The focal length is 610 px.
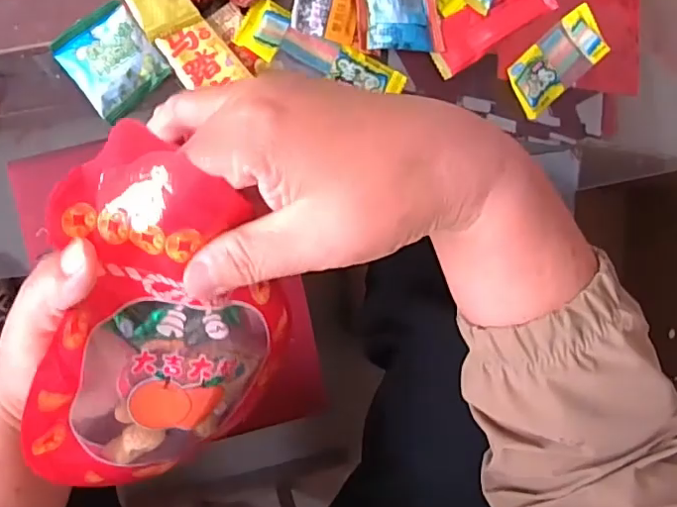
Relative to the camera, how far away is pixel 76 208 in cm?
21.8

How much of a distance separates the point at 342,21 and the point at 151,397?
23.0 cm

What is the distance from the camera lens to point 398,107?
0.708ft

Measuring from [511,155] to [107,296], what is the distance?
0.571 ft

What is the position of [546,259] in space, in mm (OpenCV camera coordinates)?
(89, 4, 252)

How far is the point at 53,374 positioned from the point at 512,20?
1.116 ft

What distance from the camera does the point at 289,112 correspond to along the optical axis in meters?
0.209

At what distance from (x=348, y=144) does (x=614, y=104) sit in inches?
36.68

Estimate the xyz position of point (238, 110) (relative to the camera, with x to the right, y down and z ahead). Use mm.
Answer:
(-35, -51, 212)

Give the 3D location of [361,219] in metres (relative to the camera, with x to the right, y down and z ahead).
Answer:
(0.008, -0.012, 0.219)

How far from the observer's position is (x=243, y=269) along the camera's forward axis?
22.9cm

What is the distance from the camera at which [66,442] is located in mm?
259

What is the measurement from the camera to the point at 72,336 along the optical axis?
23.2 centimetres

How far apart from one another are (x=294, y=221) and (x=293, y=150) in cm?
2.7

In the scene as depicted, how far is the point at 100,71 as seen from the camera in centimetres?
29.9

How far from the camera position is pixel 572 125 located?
0.917 m

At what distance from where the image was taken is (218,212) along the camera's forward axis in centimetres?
22.8
